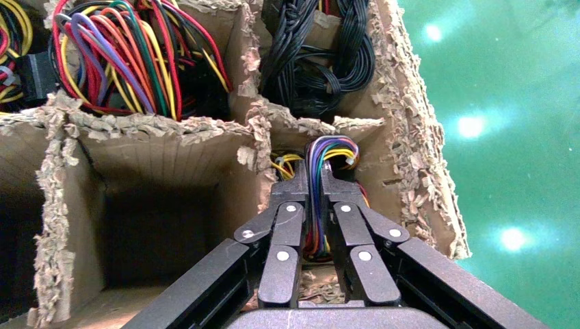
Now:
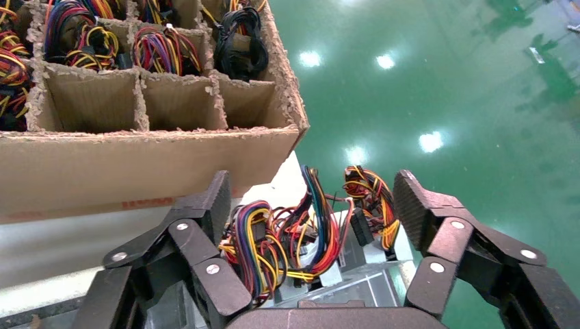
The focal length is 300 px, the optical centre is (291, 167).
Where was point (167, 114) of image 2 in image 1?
[156, 177]
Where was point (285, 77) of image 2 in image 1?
[416, 124]
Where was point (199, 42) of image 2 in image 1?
[229, 25]
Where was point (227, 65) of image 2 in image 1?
[289, 88]
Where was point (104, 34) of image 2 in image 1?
out of view
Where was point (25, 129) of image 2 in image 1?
out of view
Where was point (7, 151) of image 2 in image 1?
out of view
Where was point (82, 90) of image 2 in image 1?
out of view
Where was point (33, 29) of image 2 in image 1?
out of view
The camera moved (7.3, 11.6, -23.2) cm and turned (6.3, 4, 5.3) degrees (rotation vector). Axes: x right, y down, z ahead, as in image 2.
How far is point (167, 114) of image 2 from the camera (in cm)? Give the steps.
Same point in image 1: (156, 177)
Lens distortion: small
Without the rotation = (156, 177) rotated by (-6.3, -4, -5.3) degrees = (131, 225)
Disparity in y = 225 - 114 = 111 px
Pixels from centre = 225 - 167 = 58 px
Depth = (focal length × move down - pixels from centre × move ahead) / disparity = (300 × 11.6 - 58 × (-23.2)) / 111 = (3480 - (-1345.6)) / 111 = 4825.6 / 111 = 43.5 cm
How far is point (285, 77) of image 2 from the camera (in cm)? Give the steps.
Same point in image 1: (416, 124)
Lens distortion: small
Without the rotation = (416, 124) rotated by (-6.3, -4, -5.3) degrees = (388, 148)
Disparity in x = 388 - 285 = 103 px
Pixels from centre = 388 - 291 = 97 px
Depth = (focal length × move right - pixels from centre × move ahead) / disparity = (300 × 7.3 - 97 × (-23.2)) / 103 = (2190 - (-2250.4)) / 103 = 4440.4 / 103 = 43.1 cm
